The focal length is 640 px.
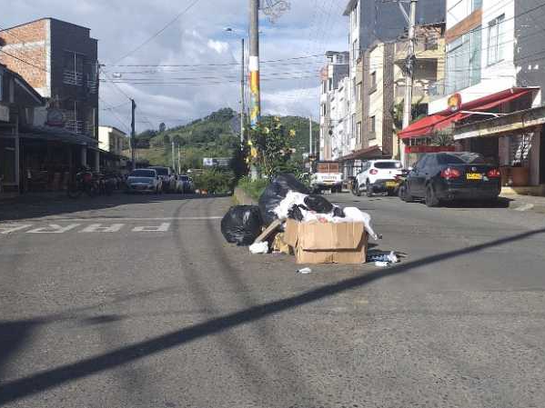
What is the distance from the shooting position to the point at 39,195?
2804 centimetres

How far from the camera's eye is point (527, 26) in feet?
73.2

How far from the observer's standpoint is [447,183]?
1756 cm

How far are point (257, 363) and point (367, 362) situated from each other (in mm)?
786

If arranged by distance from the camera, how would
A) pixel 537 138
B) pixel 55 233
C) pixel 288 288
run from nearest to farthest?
1. pixel 288 288
2. pixel 55 233
3. pixel 537 138

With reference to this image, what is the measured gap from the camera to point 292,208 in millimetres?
9032

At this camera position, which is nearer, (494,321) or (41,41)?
(494,321)

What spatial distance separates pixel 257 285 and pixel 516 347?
121 inches

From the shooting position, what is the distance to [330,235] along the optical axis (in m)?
8.17

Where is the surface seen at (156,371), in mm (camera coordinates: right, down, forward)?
(-801, 1151, 4373)

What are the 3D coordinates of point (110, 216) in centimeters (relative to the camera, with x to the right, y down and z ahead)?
(-412, 32, 1618)

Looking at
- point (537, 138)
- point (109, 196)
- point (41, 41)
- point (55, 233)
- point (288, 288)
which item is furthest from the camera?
point (41, 41)

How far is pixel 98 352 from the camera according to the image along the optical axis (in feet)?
15.8

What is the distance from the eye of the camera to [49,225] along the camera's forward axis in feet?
45.2

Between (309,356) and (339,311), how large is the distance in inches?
54.8

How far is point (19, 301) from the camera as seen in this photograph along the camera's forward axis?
6530mm

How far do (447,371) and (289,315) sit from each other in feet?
5.96

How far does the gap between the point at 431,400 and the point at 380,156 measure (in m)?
46.5

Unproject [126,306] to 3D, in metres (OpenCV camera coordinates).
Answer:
(-1.44, 1.01, 6.24)

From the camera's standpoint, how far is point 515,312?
5970mm

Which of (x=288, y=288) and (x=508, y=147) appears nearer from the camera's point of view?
(x=288, y=288)

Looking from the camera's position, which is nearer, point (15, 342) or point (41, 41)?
point (15, 342)

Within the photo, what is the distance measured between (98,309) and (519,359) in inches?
149
